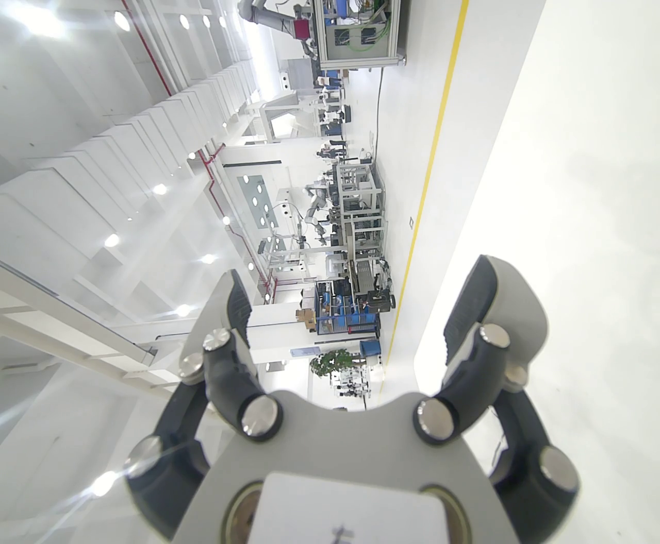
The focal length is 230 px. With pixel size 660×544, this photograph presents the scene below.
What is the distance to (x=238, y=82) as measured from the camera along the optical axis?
5.01m

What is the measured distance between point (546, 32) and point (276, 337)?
610.8 cm

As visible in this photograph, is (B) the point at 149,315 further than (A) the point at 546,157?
Yes

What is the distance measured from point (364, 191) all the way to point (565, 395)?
3.94 meters

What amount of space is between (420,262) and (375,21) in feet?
8.56

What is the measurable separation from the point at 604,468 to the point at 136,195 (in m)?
4.97

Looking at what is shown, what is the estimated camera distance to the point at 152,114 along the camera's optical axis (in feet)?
11.02

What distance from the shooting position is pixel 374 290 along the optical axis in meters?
4.49

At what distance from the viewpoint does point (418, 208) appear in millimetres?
2577

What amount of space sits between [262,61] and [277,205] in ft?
10.94

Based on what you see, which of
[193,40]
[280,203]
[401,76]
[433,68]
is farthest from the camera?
[280,203]

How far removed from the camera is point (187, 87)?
164.60 inches

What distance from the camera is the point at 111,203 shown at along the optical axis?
326.3cm

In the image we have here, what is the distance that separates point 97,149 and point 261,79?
411.5cm

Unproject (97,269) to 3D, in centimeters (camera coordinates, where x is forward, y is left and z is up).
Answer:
(357.4, 392.1, -24.0)

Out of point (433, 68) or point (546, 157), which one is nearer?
point (546, 157)

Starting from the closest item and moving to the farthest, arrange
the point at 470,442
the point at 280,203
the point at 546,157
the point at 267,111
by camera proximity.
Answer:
the point at 546,157
the point at 470,442
the point at 267,111
the point at 280,203

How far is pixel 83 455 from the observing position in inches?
139.84

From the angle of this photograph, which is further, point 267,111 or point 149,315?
point 267,111

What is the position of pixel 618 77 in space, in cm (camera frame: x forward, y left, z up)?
(18.0, -21.3, 14.1)

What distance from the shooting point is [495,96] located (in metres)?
1.31

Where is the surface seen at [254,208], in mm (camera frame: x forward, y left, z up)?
(6629, 2765, 1314)

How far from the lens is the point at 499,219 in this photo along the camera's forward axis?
333mm
